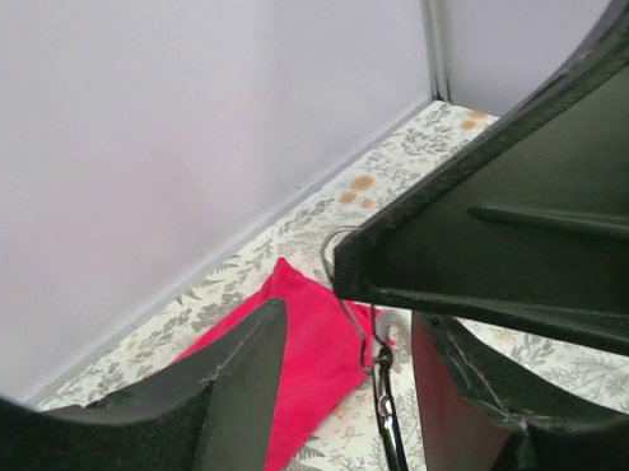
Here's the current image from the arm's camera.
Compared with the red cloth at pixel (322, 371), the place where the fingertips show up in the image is higher.
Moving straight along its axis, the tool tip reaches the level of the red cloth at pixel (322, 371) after 6.8 inches.
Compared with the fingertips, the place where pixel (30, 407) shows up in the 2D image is lower.
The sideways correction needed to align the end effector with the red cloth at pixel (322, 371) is 1.4 inches left.
